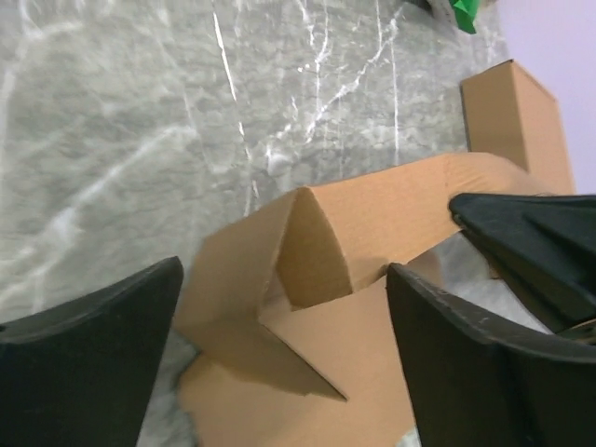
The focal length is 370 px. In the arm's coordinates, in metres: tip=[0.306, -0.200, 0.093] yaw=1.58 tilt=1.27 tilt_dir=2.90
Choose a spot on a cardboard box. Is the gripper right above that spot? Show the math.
Cardboard box: at (328, 340)
Where the gripper would land: (200, 287)
Gap right in the picture: about 0.101 m
Gap up in the picture: about -0.028 m
Picture right, in the arm's axes = (cos(yaw), sin(yaw)) = (cos(1.58), sin(1.58)) = (-0.009, 1.000)
Picture up, in the arm's axes = (-sin(yaw), cos(yaw)) = (-1.000, -0.009)
Move = gap right * picture right + gap up * picture up = 0.101 * (-0.009, 1.000) + (-0.028) * (-1.000, -0.009) = (0.027, 0.101) m
New position = tip + move = (0.306, -0.200) + (0.027, 0.101) = (0.333, -0.099) m
Distance to move = sqrt(0.027^2 + 0.101^2) = 0.105 m
Lined up (within 0.02 m)? 0.105 >= 0.02, so no
